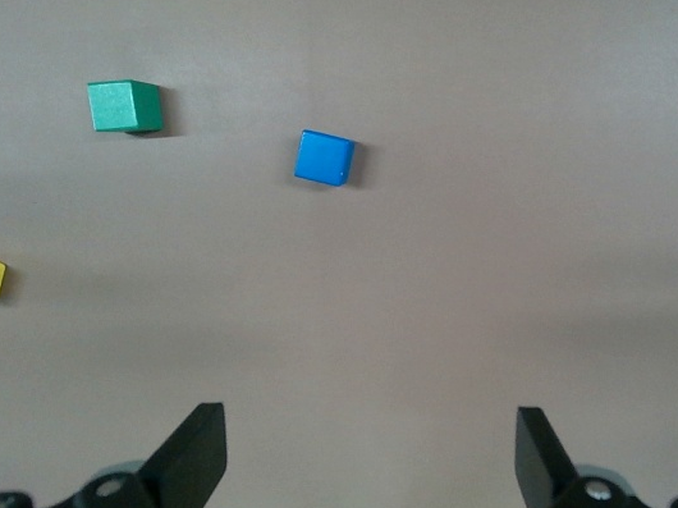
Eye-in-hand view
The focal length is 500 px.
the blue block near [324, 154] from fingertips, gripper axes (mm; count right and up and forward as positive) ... [-73, +106, +360]
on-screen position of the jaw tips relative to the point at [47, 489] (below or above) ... above
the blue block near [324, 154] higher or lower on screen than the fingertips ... higher
